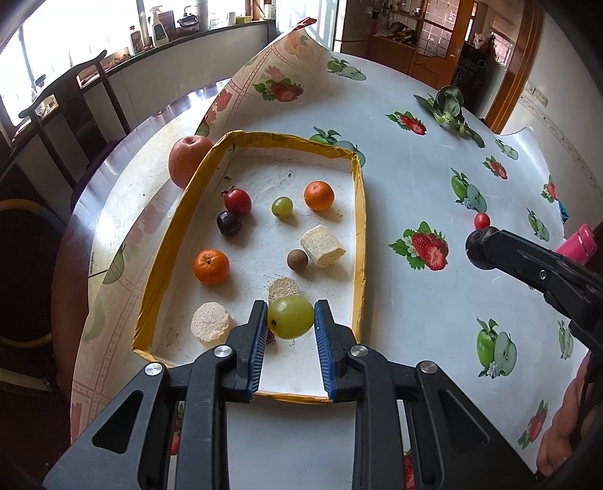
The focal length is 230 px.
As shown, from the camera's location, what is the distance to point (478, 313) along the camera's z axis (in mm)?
214

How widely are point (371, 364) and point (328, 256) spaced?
157mm

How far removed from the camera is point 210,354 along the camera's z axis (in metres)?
0.077

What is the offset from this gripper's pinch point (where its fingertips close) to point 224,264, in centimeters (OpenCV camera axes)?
(-6.3, -1.8, 8.6)

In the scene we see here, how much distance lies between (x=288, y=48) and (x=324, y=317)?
20.18 inches

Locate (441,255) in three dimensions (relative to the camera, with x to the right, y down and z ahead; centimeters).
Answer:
(19.9, 1.1, 25.9)

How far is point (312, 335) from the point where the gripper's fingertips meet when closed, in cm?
9.3

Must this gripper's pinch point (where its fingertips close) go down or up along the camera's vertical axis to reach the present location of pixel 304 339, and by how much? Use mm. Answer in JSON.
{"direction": "down", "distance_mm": 51}

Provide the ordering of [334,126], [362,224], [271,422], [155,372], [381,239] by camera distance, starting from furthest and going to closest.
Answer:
1. [334,126]
2. [381,239]
3. [362,224]
4. [271,422]
5. [155,372]

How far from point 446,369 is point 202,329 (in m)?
0.250

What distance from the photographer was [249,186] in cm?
29.5

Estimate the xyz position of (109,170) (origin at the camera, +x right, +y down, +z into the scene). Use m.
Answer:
(-0.401, -0.171, 0.379)

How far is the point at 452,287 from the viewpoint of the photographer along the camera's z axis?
0.236 m

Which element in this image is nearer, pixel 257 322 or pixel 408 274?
pixel 257 322

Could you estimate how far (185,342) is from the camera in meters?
0.196

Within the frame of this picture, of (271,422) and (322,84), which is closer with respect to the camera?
(271,422)

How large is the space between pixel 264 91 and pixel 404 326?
43.5cm

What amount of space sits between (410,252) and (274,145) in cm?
23.2

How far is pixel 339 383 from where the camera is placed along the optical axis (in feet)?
0.222

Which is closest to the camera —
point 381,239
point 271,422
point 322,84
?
point 271,422

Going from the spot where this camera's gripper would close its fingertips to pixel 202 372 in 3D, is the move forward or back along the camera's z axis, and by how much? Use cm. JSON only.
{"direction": "back", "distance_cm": 6.4}

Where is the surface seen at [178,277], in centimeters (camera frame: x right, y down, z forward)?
(-11.9, 3.3, 22.6)

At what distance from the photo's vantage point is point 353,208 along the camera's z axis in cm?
28.3

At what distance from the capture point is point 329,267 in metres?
0.243

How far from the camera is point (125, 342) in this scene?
0.173 metres

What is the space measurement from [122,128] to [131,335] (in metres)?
1.100

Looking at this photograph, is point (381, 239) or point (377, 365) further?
point (381, 239)
